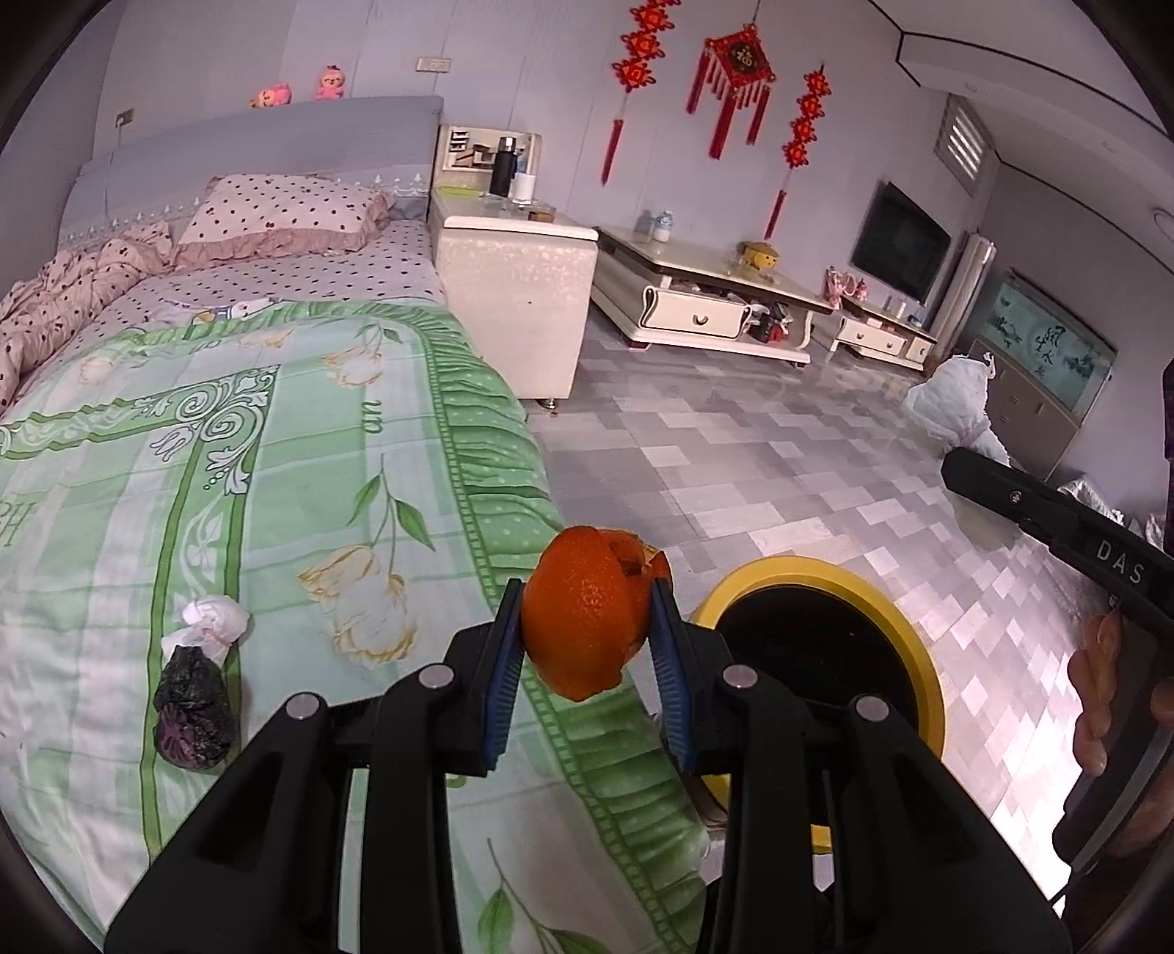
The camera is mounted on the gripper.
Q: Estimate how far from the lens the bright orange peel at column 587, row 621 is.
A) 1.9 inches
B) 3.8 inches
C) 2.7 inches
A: B
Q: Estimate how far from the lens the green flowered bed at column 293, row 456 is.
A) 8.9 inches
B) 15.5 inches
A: B
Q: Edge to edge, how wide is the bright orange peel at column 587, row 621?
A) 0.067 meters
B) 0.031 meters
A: B
